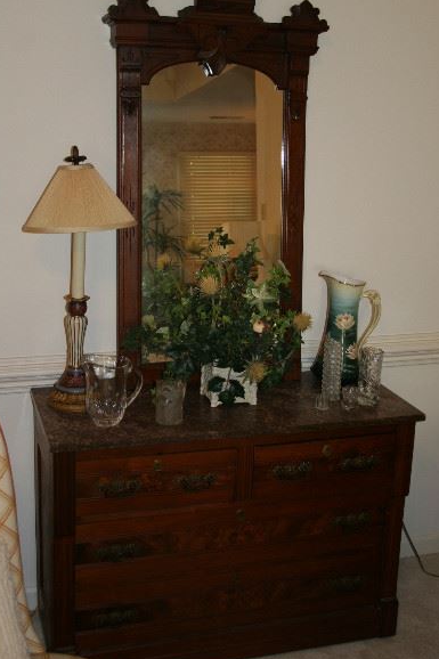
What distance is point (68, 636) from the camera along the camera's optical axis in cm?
224

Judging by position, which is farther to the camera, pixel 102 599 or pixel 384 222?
pixel 384 222

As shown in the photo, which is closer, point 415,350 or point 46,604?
point 46,604

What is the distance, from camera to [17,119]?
2287 millimetres

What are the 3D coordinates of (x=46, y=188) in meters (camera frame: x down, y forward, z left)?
(-0.38, 2.19, 0.47)

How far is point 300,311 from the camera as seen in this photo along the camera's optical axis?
2.63 metres

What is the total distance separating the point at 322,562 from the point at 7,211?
54.7 inches

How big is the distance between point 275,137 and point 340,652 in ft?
5.24

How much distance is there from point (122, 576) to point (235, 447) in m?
0.47

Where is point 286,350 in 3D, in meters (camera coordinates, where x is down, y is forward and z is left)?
(0.06, 2.41, -0.20)

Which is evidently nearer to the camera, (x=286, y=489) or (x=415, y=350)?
(x=286, y=489)

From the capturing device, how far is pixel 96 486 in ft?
7.07

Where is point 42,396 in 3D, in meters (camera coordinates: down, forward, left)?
(0.20, 2.41, 0.52)

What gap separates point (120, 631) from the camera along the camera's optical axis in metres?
2.29

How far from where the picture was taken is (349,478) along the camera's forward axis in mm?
2378

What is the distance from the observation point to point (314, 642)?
2488 mm

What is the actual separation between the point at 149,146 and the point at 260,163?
13.8 inches

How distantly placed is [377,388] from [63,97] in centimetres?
128

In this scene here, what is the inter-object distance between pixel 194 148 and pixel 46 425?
3.00 feet

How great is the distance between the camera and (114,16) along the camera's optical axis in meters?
2.23

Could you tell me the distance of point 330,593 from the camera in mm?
2467
